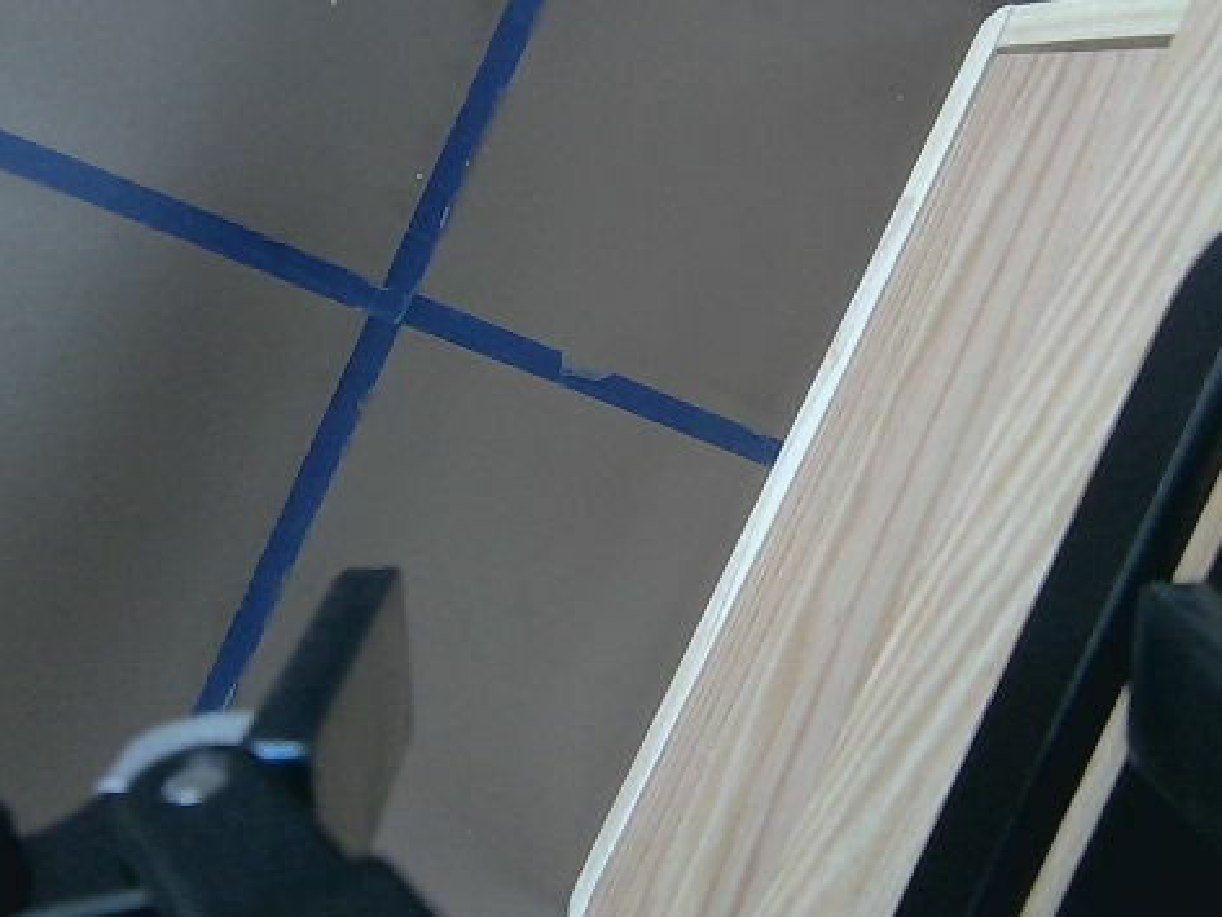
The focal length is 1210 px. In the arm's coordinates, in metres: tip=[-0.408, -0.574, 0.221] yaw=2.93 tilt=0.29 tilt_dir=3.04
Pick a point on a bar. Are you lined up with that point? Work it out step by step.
Bar: pixel (1212, 423)
Going straight down, the gripper lands at: (526, 318)
Offset right in the picture ≈ 0.040 m
Offset up in the picture ≈ 0.030 m, after correcting for the viewing angle (in raw pixels, the point is below the landing spot)
Picture right, in the arm's axes = (cos(yaw), sin(yaw)) = (cos(2.93), sin(2.93)) = (-0.978, 0.210)
Picture up, in the arm's axes = (-sin(yaw), cos(yaw)) = (-0.210, -0.978)
Move = offset right · picture right + offset up · picture up = 0.040 · (-0.978, 0.210) + 0.030 · (-0.210, -0.978) = (-0.045, -0.021) m
New position = tip + move = (-0.408, -0.574) + (-0.045, -0.021) = (-0.453, -0.595) m
Length of the move = √((-0.045)² + (-0.021)²) = 0.050 m
Lined up (within 0.02 m)? 0.050 ≥ 0.02, so no
